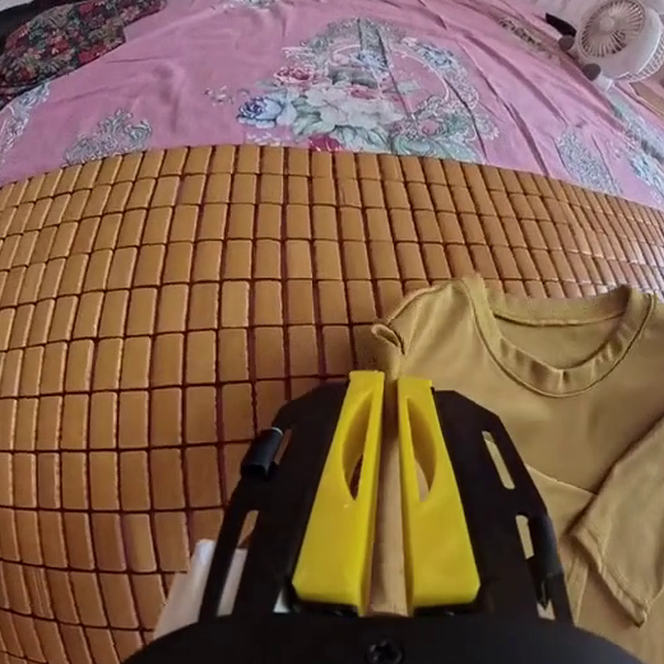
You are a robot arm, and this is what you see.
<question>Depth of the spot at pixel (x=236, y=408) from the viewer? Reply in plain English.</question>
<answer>Looking through the camera, the spot at pixel (x=236, y=408) is about 233 millimeters away.</answer>
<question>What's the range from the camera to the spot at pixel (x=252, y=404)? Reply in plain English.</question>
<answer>The distance between the lens and the spot at pixel (x=252, y=404) is 235 millimeters.</answer>
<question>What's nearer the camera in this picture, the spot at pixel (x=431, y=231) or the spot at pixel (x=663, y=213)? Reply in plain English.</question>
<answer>Comparing the spot at pixel (x=431, y=231) and the spot at pixel (x=663, y=213), the smaller distance from the camera belongs to the spot at pixel (x=431, y=231).</answer>
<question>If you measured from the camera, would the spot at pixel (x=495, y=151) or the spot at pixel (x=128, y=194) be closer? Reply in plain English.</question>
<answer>Depth-wise, of the spot at pixel (x=495, y=151) and the spot at pixel (x=128, y=194), the nearer is the spot at pixel (x=128, y=194).</answer>
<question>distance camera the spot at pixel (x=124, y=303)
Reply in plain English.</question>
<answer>The distance from the camera to the spot at pixel (x=124, y=303) is 255 millimeters.</answer>
